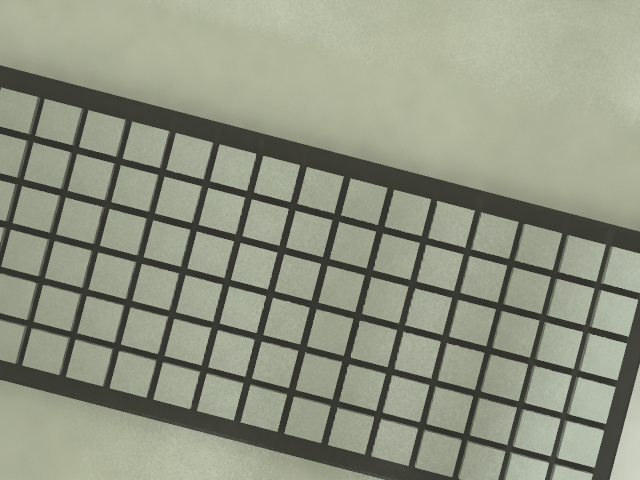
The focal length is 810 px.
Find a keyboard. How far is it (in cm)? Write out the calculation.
Location: (306, 295)
Endpoints: (259, 446), (336, 153)
Size in pixels = √((336 − 259)² + (446 − 153)²) = 303 px
Physical size ≈ 12.9 cm
Depth = focal length × physical size / size in pixels = 810 × 12.9 / 303 = 34.5 cm
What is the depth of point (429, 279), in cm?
33.9
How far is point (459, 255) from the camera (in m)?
0.34
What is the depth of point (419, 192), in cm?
34.2
